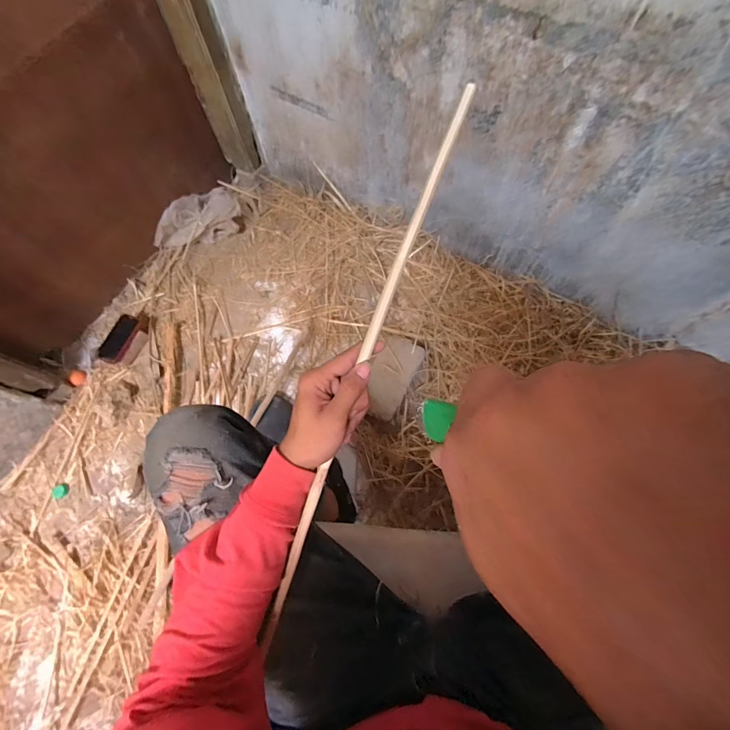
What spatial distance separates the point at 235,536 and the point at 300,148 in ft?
3.392

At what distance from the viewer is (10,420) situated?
0.840 metres

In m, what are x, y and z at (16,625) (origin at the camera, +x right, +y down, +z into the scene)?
(-0.753, 0.562, 0.788)

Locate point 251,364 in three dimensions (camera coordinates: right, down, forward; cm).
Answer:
(-30.3, -0.2, 97.3)

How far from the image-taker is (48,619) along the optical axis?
788 mm

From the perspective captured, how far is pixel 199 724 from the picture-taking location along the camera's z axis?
0.296m

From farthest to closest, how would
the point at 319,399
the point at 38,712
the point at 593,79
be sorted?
the point at 38,712 > the point at 593,79 > the point at 319,399

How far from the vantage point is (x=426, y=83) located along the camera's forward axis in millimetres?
694

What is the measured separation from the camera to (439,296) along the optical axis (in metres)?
0.987

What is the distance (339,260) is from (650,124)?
0.697m

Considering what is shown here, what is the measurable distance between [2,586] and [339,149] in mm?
1288

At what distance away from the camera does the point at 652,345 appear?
2.837 feet

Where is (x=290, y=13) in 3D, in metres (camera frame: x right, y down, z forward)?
(-0.147, -0.693, 0.718)

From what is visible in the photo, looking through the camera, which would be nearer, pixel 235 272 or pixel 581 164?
pixel 581 164

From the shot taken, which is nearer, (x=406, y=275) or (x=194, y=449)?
(x=194, y=449)

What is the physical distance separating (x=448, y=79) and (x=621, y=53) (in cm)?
27.2

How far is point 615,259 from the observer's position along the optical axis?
76.4 cm

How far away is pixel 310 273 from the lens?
1.048m

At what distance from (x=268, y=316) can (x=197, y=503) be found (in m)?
0.712

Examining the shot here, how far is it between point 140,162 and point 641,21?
1.054m

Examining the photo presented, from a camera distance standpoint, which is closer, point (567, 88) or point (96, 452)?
point (567, 88)

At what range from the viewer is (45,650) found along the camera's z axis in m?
0.776

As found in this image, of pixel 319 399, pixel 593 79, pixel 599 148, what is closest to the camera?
pixel 319 399
